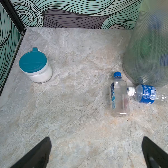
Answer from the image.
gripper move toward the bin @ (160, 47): right: 6.8 inches, up: 2.4 inches, forward: 7.9 inches
